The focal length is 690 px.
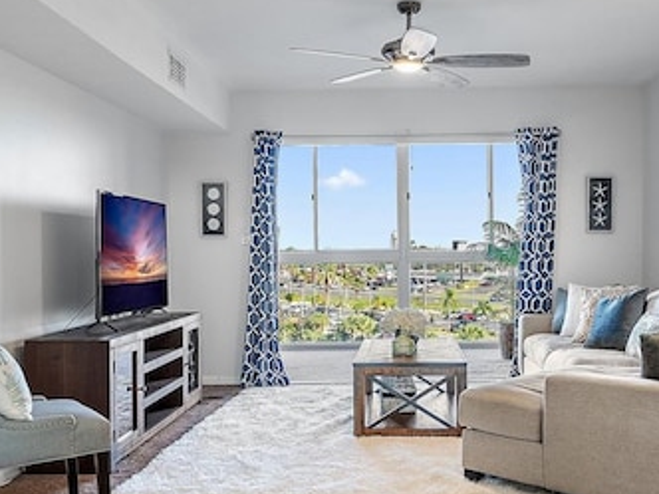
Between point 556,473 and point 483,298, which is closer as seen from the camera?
point 556,473

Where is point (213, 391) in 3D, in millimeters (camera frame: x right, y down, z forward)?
(-959, 1216, 5833)

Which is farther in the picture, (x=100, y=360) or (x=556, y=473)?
(x=100, y=360)

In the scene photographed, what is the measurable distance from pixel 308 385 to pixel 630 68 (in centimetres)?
368

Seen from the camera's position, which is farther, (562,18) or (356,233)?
(356,233)

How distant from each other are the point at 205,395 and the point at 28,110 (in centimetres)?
265

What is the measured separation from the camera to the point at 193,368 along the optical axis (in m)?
5.37

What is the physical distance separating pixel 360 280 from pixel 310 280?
0.46 m

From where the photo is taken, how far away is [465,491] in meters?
3.20

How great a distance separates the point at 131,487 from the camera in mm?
3465

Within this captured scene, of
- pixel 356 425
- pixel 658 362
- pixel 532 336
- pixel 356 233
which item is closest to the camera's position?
pixel 658 362

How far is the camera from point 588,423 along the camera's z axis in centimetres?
286

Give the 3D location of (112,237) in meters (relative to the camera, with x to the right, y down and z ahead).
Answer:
(-1.31, -0.06, 4.31)

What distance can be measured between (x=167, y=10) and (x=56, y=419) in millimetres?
2503

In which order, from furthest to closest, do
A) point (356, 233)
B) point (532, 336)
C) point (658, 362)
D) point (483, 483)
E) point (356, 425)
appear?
point (356, 233) > point (532, 336) > point (356, 425) > point (483, 483) > point (658, 362)

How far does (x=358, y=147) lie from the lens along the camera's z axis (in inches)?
249

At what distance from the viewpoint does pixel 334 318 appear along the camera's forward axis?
6.42 metres

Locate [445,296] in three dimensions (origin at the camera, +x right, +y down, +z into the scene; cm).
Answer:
(108, 46, 629)

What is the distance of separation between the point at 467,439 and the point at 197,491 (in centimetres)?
134

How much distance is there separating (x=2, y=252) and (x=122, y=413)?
1072mm

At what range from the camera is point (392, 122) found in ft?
20.2

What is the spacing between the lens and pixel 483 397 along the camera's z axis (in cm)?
330

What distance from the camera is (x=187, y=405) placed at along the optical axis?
5.13 metres
